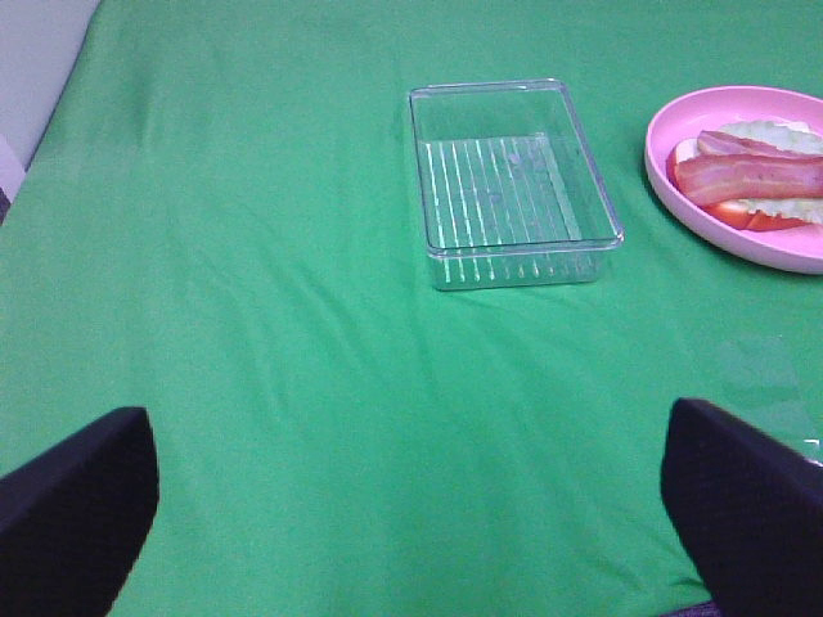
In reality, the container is 14.2 cm wide.
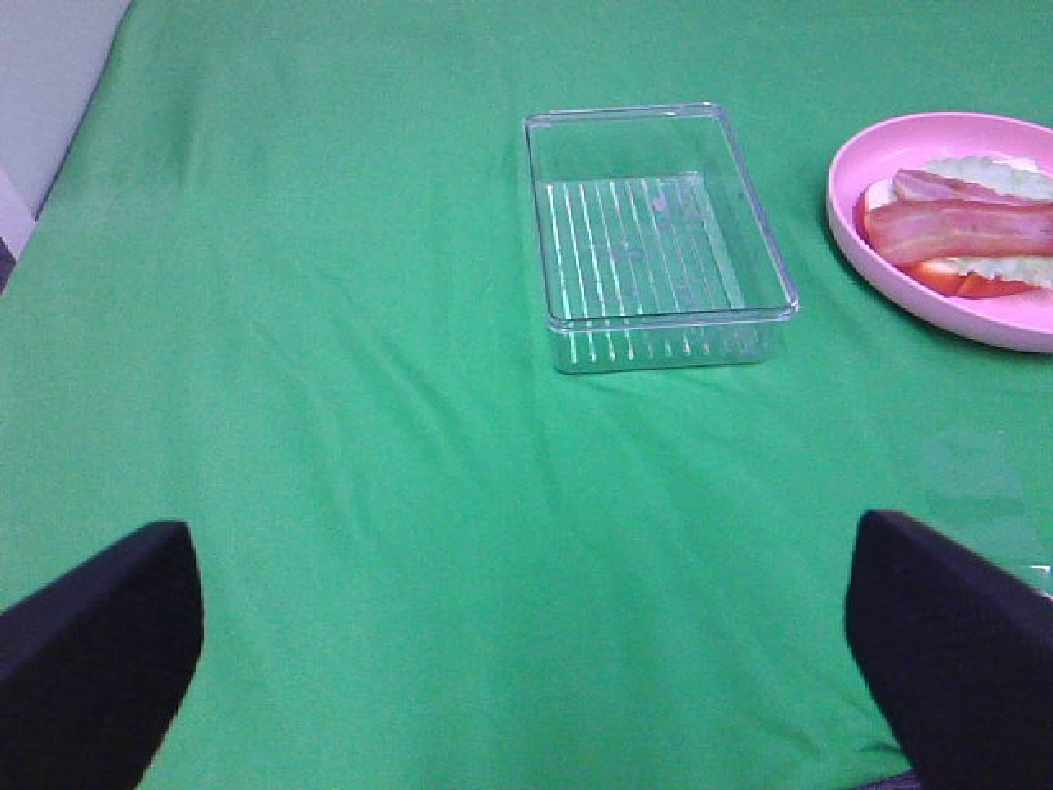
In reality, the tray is 14.1 cm wide.
